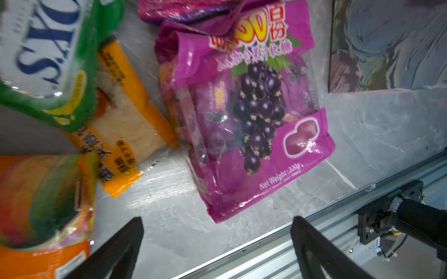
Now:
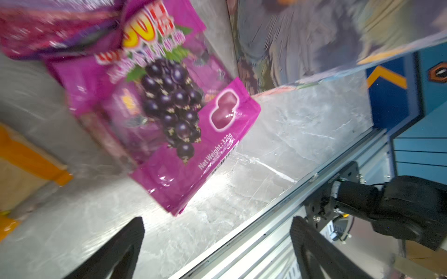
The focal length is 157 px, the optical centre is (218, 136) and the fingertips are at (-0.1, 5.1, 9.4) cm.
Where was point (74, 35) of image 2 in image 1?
[196, 11]
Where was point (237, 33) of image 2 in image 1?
[343, 23]
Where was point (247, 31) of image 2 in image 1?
[364, 23]
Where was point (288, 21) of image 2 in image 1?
[445, 18]
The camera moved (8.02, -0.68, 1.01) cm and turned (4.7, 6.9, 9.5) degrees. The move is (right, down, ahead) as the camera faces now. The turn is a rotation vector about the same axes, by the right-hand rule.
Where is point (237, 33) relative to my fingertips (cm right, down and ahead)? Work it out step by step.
In image 1: (343, 23)
Lens distortion: small
With the camera's turn undone = (343, 23) rotated by (-4.7, -6.9, -9.5) degrees = (293, 34)
Disparity in x = 293 - 237 = 56 px
Pixels from centre = 293 - 218 = 75 px
Depth = (focal length * move right - pixels from centre * move ahead) / disparity = (157 * 8.02 - 75 * 1.01) / 56 = (1259.14 - 75.75) / 56 = 1183.39 / 56 = 21.1 cm
Right of the camera ~ 2.7 cm
Down from the camera ~ -13.0 cm
From the fingertips = (right, down, depth) - fingertips = (2.7, -13.0, 21.1) - (-0.1, 5.1, 9.4) = (2.8, -18.1, 11.7) cm
Would closing now pinch that exact spot? no
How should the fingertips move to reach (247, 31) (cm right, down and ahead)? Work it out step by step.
In image 1: (364, 23)
Lens distortion: small
With the camera's turn undone = (364, 23) rotated by (-4.7, -6.9, -9.5) degrees = (310, 32)
Disparity in x = 310 - 247 = 63 px
Pixels from centre = 310 - 218 = 92 px
Depth = (focal length * move right - pixels from centre * move ahead) / disparity = (157 * 8.02 - 92 * 1.01) / 63 = (1259.14 - 92.92) / 63 = 1166.22 / 63 = 18.5 cm
Right of the camera ~ 3.5 cm
Down from the camera ~ -11.6 cm
From the fingertips = (right, down, depth) - fingertips = (3.5, -11.6, 18.5) - (-0.1, 5.1, 9.4) = (3.6, -16.7, 9.1) cm
Would closing now pinch that exact spot? no
